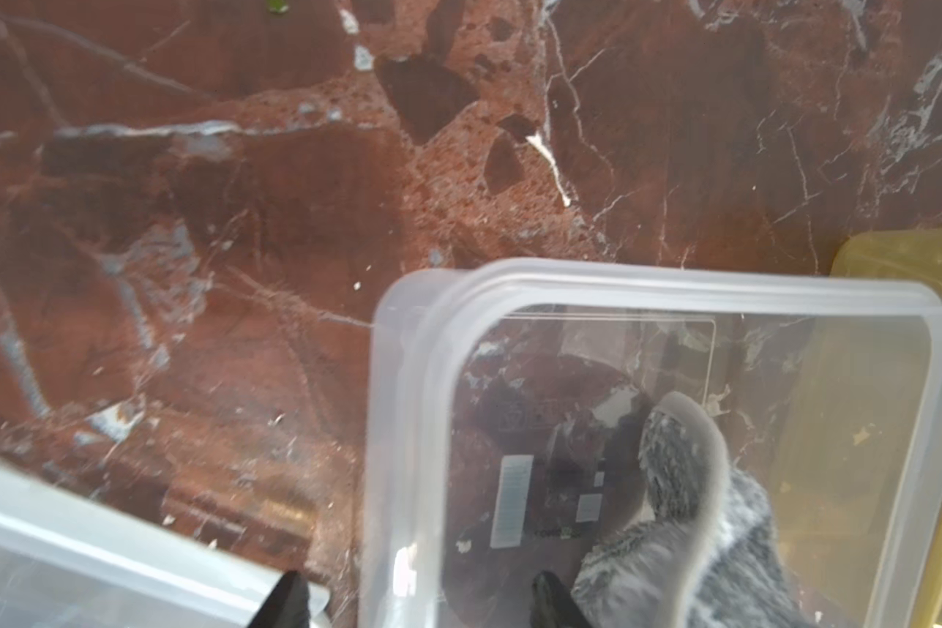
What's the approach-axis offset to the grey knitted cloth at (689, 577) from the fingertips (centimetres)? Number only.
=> 2.6
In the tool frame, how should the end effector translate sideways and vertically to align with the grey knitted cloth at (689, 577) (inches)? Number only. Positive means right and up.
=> [+2.8, -1.1]
